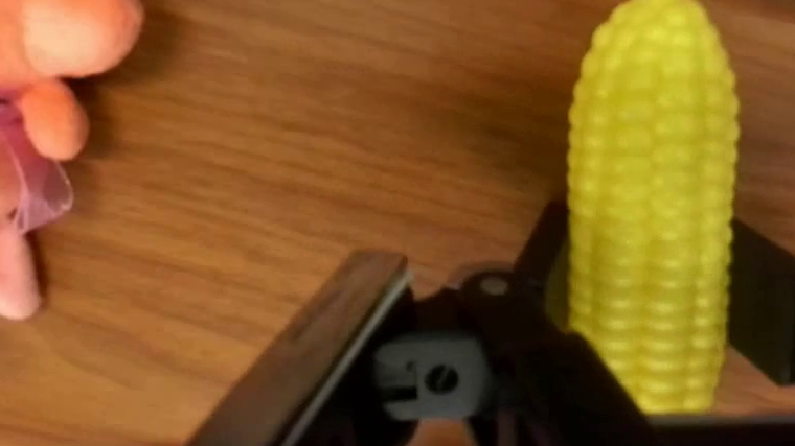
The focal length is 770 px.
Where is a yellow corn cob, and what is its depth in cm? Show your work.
Position in the image: (654, 132)
Endpoints: (568, 196), (731, 203)
Apparent size = √((731 − 568)² + (203 − 196)²) = 163 px
Physical size ≈ 3.0 cm
Distance from the camera = focal length × physical size ÷ apparent size = 770 × 3.0 ÷ 163 = 14.2 cm
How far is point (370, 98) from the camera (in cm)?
17.0
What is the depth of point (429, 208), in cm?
17.6
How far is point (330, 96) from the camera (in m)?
0.170
